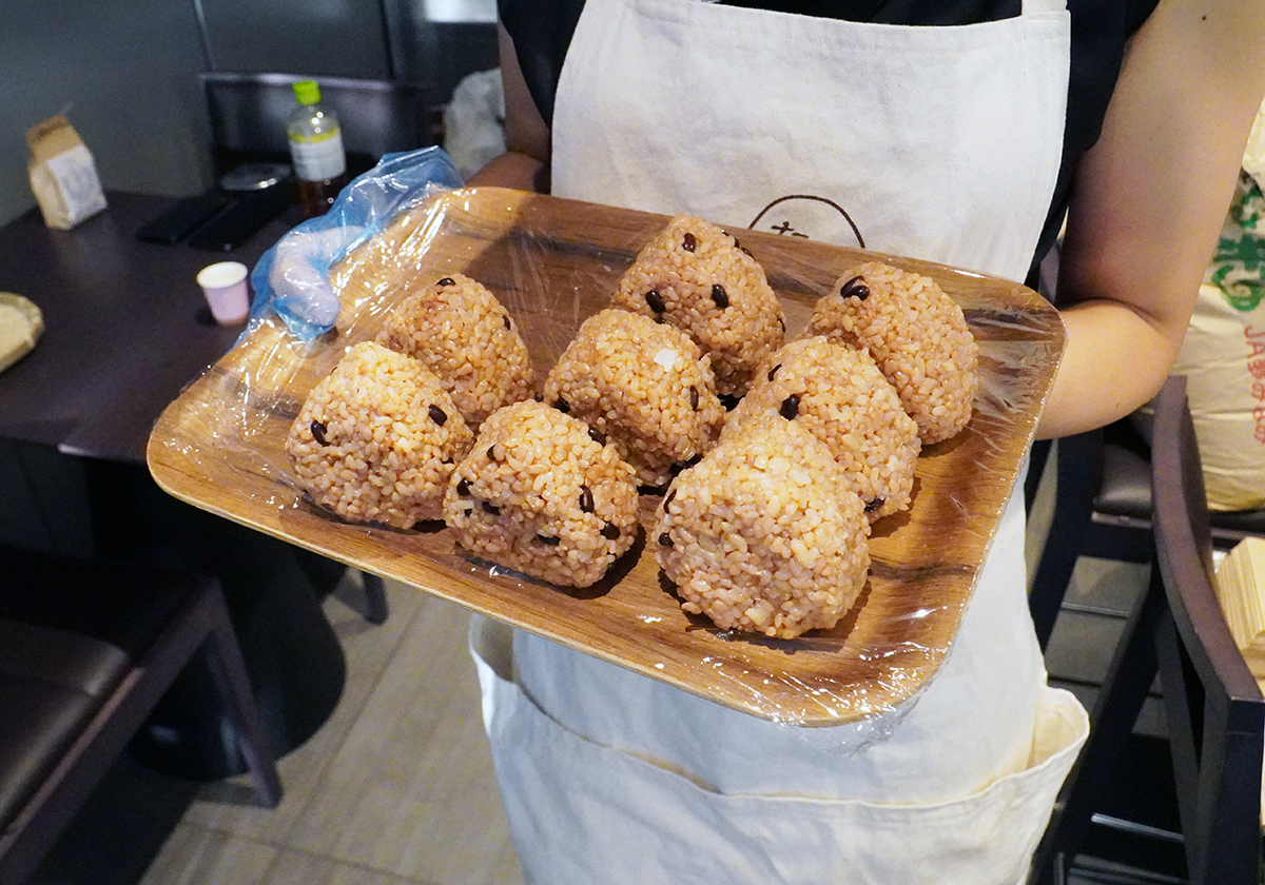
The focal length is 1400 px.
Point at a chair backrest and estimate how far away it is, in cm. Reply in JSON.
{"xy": [349, 97], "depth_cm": 228.4}
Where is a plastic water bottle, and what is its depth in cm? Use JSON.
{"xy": [315, 151], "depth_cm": 212.0}
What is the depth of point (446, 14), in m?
2.959
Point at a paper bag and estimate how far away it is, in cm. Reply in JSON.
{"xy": [62, 175], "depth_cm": 207.1}
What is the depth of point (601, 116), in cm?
136.0
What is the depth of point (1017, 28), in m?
1.259
